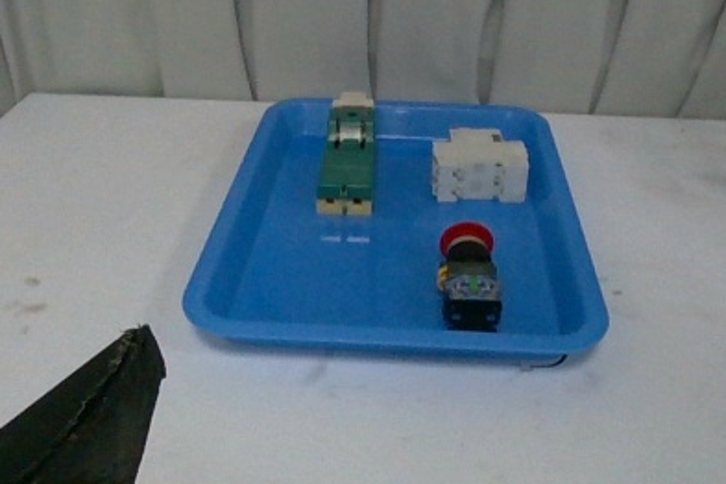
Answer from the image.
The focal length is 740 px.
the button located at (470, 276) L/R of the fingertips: right
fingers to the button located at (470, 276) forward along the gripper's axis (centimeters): 30.2
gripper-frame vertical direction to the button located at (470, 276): down
